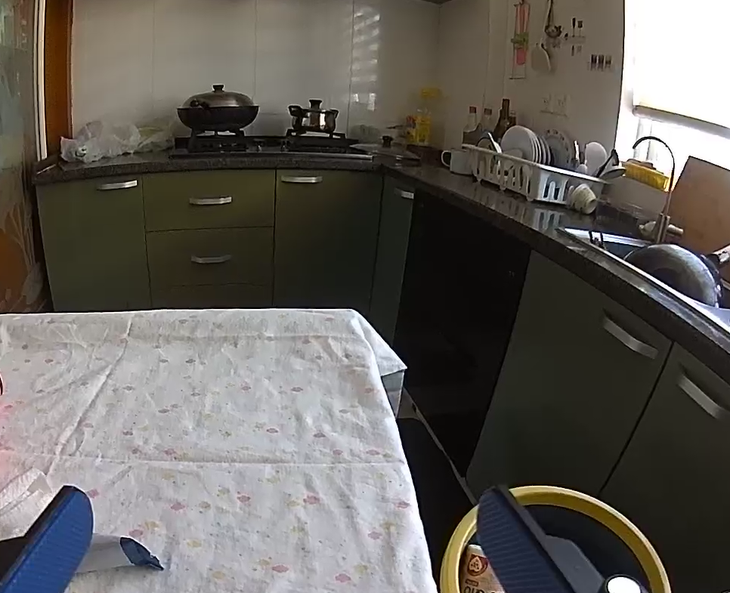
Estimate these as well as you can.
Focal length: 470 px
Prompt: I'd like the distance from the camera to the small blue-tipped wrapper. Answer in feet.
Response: 0.7 feet

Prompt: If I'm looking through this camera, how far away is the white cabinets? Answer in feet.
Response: I don't see any white cabinets in this image.

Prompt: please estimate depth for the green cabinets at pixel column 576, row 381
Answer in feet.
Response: 2.7 feet

